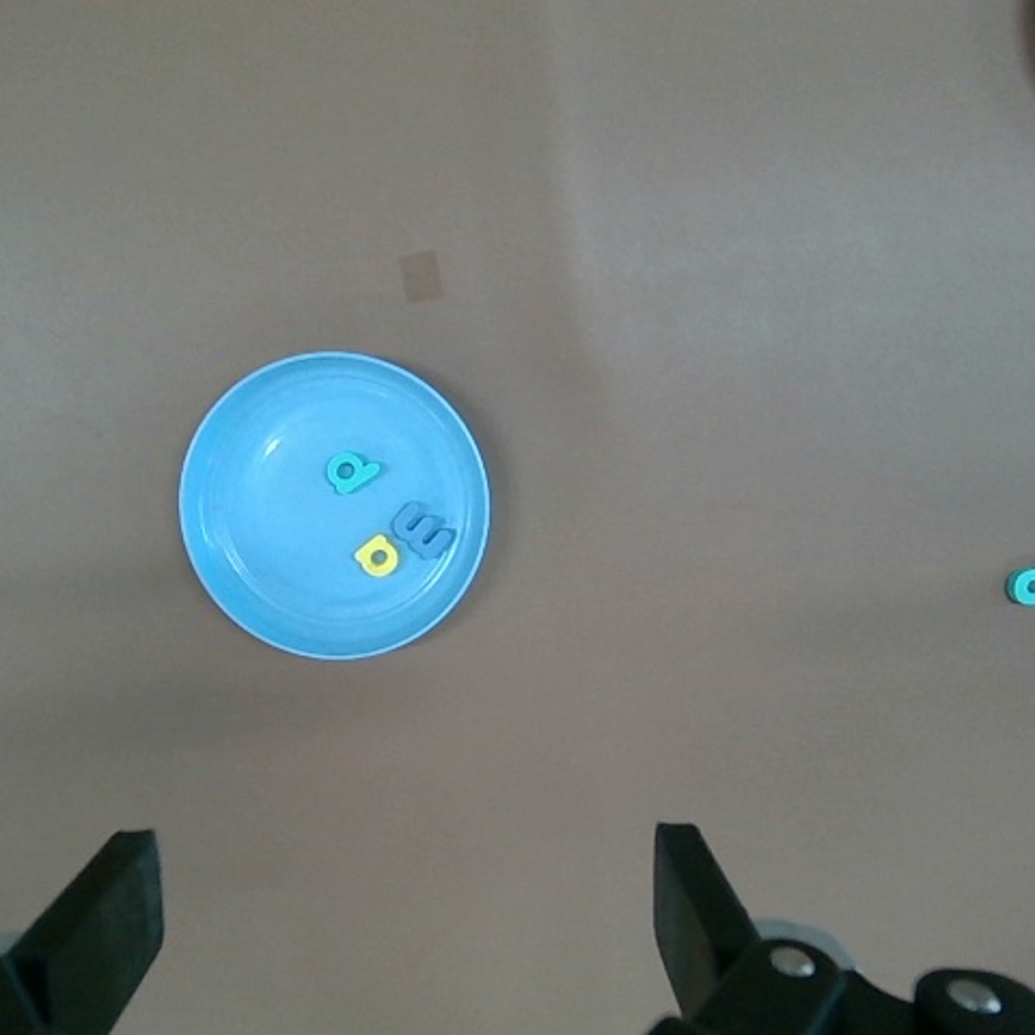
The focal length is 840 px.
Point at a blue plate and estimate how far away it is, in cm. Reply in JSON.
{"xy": [330, 451], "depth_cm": 55.0}
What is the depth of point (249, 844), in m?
0.597
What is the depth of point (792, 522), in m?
0.562
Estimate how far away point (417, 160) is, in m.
0.528
